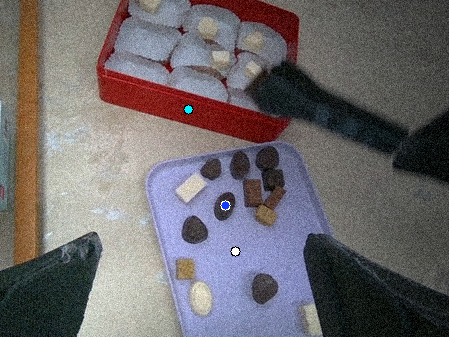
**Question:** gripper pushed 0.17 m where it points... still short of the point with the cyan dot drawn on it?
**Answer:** Yes.

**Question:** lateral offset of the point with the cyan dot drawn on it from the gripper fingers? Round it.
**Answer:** 0.04 m to the left.

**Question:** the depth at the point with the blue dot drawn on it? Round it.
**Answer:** 0.42 m.

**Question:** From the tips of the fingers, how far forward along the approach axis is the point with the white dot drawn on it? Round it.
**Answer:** 0.14 m.

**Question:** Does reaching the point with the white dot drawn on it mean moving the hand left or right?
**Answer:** Right.

